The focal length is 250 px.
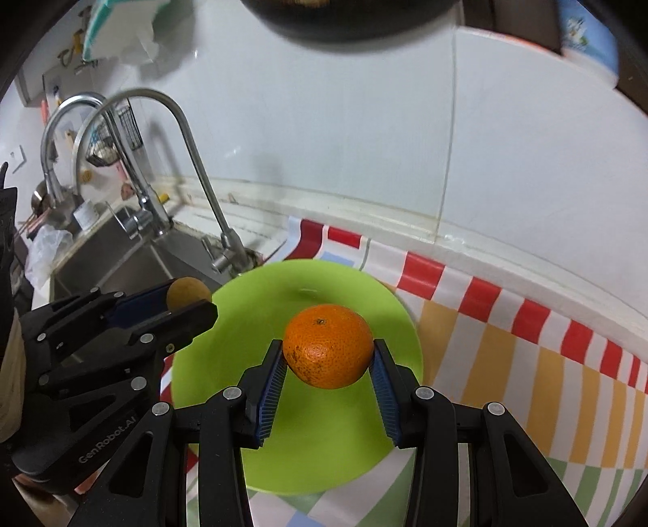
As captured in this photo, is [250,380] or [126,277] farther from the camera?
[126,277]

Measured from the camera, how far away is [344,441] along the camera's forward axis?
0.150 m

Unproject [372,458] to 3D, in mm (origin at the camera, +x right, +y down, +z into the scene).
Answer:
(30, 120, 133)

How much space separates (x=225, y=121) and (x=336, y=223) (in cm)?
21.4

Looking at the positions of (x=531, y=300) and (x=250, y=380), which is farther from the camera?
(x=531, y=300)

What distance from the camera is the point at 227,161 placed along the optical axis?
332 millimetres

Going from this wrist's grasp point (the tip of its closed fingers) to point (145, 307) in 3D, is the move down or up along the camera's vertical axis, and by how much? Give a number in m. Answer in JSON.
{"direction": "up", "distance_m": 0.019}

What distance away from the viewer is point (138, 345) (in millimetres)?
86

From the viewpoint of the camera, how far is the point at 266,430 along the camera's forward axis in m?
0.069

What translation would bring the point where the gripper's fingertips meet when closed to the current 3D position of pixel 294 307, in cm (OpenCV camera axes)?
(-3.4, -0.9, 11.5)

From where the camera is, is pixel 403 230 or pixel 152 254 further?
pixel 152 254

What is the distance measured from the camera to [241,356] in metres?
0.211

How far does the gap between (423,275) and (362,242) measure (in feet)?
0.250

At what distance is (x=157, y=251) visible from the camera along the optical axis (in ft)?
1.295

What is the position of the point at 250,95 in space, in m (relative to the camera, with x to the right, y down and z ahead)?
(-0.090, -0.214, 0.224)

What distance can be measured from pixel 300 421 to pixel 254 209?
29.4 centimetres

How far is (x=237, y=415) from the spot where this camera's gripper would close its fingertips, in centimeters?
6.8

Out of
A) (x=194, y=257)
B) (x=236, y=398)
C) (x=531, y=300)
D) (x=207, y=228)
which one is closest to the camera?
(x=236, y=398)

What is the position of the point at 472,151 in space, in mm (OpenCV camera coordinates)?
(118, -104, 159)

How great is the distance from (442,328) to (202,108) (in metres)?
0.422

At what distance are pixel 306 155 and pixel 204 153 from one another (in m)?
0.219

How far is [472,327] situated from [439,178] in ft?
0.470

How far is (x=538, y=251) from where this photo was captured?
17.5cm

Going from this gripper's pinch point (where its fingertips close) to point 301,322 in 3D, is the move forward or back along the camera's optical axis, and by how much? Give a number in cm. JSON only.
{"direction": "back", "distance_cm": 2.3}

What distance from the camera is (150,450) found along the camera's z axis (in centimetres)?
4.7

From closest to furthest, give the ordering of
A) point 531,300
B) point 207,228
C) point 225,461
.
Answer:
point 225,461 → point 531,300 → point 207,228

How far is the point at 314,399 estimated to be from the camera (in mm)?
180
